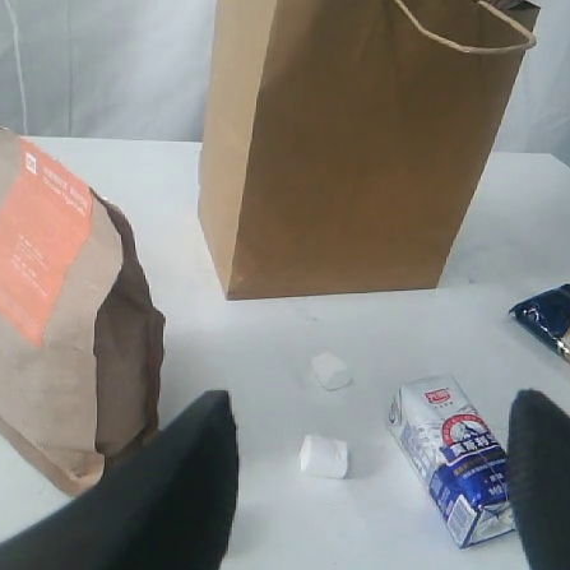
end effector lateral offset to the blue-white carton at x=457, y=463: right by 0.05 metres
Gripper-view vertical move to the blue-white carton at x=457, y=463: down
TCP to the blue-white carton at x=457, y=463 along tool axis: 0.22 metres
